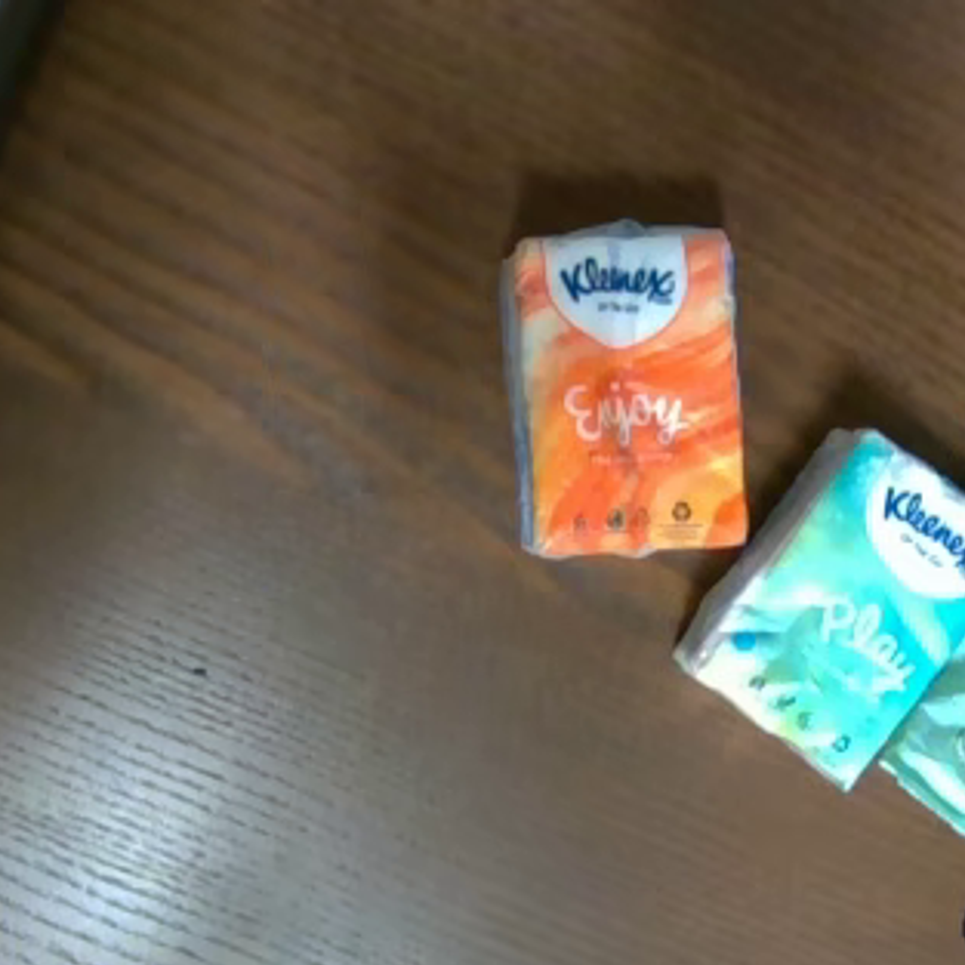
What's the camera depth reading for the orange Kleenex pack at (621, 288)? 23.0 centimetres
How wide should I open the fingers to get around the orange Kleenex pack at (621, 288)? 5.3 centimetres
